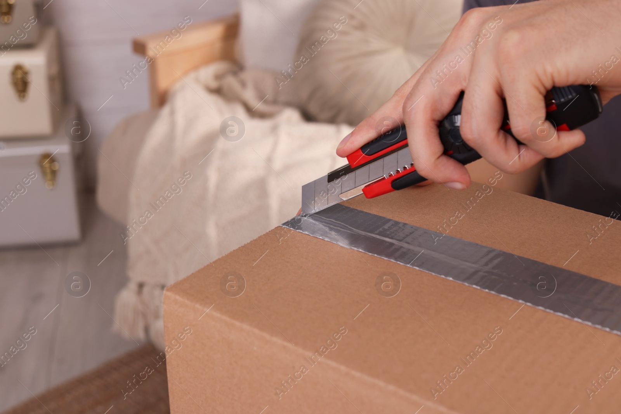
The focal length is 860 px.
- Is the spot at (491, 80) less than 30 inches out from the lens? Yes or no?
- yes
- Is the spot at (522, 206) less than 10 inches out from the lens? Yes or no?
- no
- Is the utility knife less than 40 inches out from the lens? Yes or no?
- yes
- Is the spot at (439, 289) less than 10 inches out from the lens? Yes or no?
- no
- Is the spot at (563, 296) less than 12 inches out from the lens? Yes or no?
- no
